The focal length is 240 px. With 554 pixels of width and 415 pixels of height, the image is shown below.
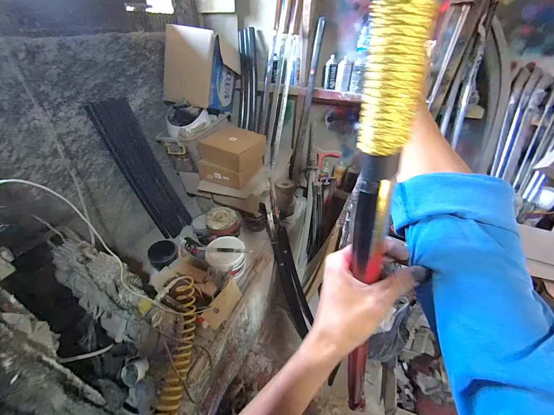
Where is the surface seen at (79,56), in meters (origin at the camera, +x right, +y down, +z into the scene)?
(-0.810, -0.622, 0.982)

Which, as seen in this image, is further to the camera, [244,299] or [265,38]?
[265,38]

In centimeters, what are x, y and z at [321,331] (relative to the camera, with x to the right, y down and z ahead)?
(4.2, 12.0, 23.1)

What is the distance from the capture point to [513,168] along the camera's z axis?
0.989 metres

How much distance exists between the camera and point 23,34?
80.9 cm

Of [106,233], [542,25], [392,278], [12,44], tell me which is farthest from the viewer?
[106,233]

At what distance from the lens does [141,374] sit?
2.739ft

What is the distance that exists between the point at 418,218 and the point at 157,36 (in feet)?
5.231

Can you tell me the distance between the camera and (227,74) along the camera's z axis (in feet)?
4.581

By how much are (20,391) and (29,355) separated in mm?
77

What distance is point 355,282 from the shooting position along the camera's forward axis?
0.232 meters

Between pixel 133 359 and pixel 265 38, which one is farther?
pixel 265 38

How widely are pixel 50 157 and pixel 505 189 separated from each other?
1.353 metres

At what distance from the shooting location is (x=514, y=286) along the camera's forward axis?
0.179 metres

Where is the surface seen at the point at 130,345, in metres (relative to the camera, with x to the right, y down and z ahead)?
(-0.518, 0.487, 0.843)

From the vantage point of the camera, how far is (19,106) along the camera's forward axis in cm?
85.8

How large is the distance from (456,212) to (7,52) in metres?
1.305

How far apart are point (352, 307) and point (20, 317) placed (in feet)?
2.191

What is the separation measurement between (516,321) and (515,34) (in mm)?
1335

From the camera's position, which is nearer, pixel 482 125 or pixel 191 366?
pixel 191 366

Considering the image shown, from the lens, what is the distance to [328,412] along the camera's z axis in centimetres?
126.9

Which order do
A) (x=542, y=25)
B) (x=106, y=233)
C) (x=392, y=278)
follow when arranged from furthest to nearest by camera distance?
1. (x=106, y=233)
2. (x=542, y=25)
3. (x=392, y=278)

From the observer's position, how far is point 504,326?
0.543ft
